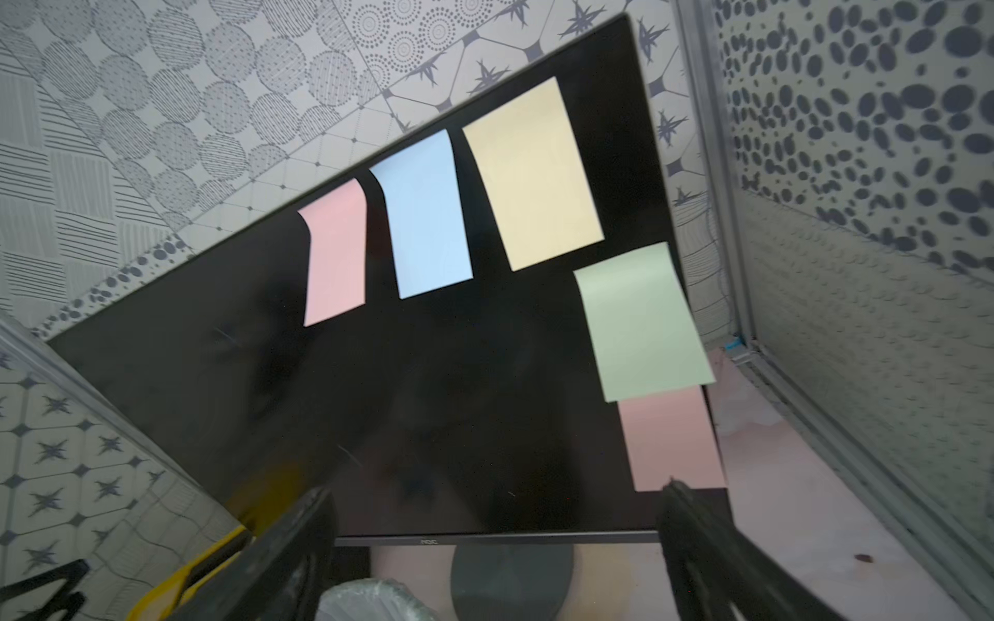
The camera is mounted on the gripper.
1. Estimate the sideways and vertical offset of the sticky note located at (522, 143) from the gripper's line of sight.
right 1.4 cm, then up 7.7 cm
2. How should I move — left/right, up/down — so the gripper aims at the pink note located at (336, 214)?
left 10.1 cm, then up 3.6 cm
3. Along the viewing direction, how far away is the pink note located at (336, 214)?
22.2 cm
4. Report the distance the sticky note located at (522, 143) lies ahead of the fingertips along the gripper's heading.
13.1 cm
